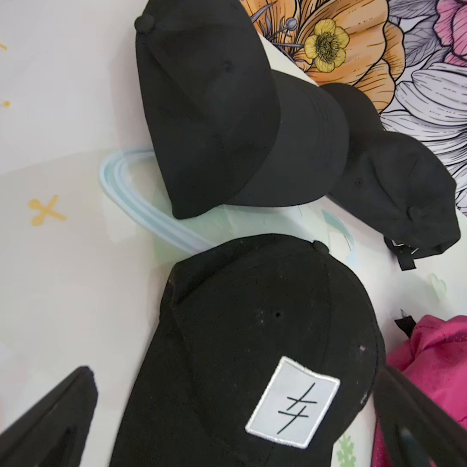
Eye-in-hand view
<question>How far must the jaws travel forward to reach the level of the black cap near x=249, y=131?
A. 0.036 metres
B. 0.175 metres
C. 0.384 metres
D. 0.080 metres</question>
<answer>B</answer>
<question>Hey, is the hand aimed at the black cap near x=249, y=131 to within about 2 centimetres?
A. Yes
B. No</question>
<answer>B</answer>
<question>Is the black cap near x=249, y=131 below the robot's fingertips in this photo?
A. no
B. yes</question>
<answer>A</answer>
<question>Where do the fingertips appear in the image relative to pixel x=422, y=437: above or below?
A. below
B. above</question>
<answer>B</answer>
